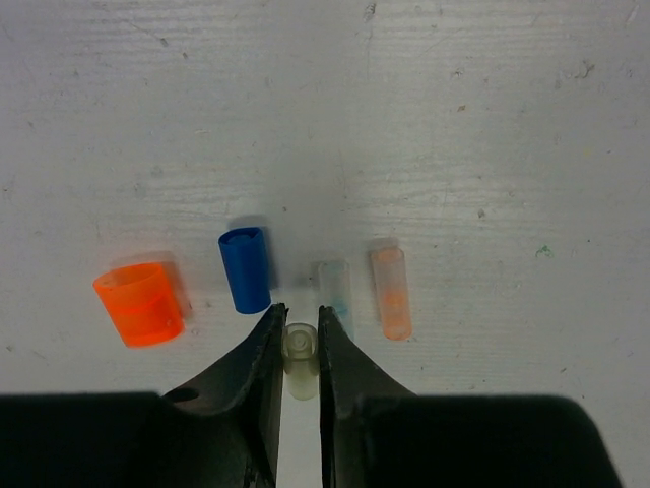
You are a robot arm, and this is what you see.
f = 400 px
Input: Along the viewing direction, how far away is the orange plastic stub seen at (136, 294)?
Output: The camera is 15.0 cm from the orange plastic stub seen at (136, 294).
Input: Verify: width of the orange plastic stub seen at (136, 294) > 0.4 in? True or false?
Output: true
